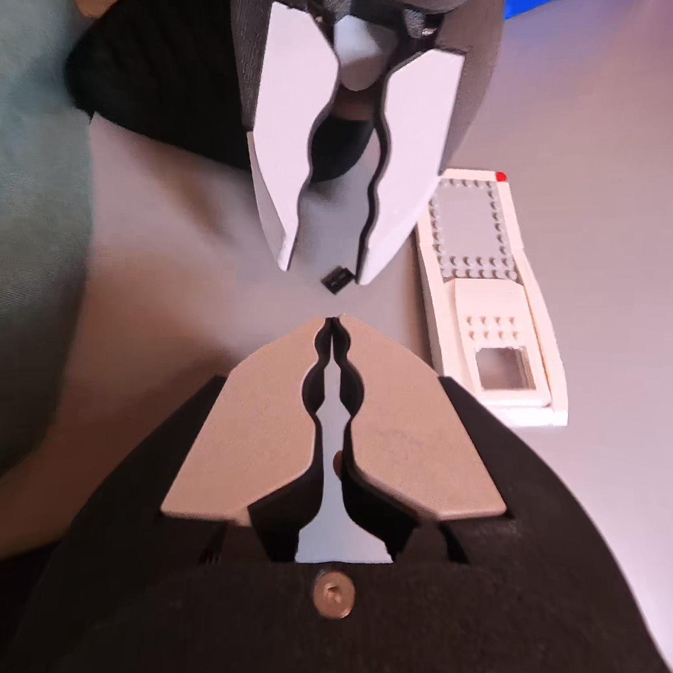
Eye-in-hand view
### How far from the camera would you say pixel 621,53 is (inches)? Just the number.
12.1

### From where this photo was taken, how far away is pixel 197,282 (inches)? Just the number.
7.5

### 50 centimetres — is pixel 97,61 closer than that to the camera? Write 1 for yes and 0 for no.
1

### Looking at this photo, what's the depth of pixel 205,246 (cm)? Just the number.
19.8

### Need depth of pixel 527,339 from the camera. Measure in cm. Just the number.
18.8

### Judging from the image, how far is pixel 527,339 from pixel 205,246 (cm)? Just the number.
18.0

